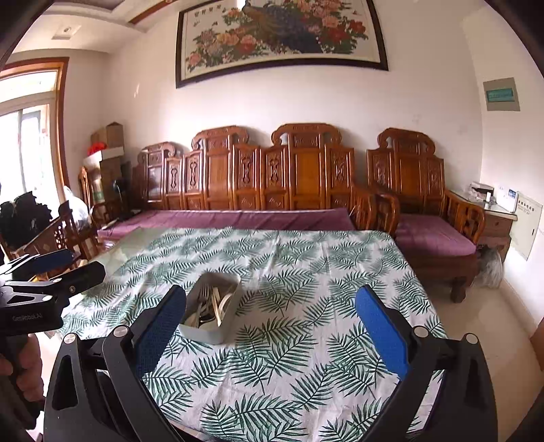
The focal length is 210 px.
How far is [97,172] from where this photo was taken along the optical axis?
1466 mm

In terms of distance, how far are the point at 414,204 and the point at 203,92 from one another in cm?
194.1

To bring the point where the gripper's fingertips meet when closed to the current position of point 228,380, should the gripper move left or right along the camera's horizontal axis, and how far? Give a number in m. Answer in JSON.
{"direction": "left", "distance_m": 0.082}

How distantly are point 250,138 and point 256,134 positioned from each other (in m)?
0.055

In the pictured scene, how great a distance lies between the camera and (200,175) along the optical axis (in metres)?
1.647

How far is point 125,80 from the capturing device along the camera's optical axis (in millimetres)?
1484

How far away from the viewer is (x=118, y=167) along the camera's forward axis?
1.699 metres

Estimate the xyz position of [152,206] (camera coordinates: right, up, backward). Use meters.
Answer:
(-1.149, 0.223, -1.804)

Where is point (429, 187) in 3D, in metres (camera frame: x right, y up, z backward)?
(1.231, 0.327, -1.256)

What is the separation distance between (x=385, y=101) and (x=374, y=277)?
1.396 meters

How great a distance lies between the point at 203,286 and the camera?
0.561 meters

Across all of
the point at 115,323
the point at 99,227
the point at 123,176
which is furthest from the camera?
the point at 123,176

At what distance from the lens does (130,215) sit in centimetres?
165.9

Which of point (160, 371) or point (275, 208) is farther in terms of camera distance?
point (275, 208)

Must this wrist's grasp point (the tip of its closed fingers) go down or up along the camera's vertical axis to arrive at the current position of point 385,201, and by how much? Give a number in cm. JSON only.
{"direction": "up", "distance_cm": 18.2}

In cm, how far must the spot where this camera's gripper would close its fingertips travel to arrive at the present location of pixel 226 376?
32.9

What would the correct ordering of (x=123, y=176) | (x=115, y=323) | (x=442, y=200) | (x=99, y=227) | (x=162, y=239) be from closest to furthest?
(x=115, y=323)
(x=162, y=239)
(x=442, y=200)
(x=99, y=227)
(x=123, y=176)

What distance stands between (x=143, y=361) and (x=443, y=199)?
1.834 m

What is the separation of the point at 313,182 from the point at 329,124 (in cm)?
46.7

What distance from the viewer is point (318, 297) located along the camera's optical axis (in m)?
0.534

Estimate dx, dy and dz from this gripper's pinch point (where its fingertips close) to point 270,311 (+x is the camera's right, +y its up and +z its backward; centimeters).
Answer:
(-0.1, -16.8, -36.6)

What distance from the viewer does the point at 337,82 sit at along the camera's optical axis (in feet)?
4.043

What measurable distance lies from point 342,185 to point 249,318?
1.228m

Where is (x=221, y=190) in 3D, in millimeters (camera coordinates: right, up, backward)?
(-395, 311, -1629)

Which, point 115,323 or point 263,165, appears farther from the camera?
point 263,165

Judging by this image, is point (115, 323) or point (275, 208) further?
point (275, 208)

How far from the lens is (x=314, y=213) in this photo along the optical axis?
1.424 meters
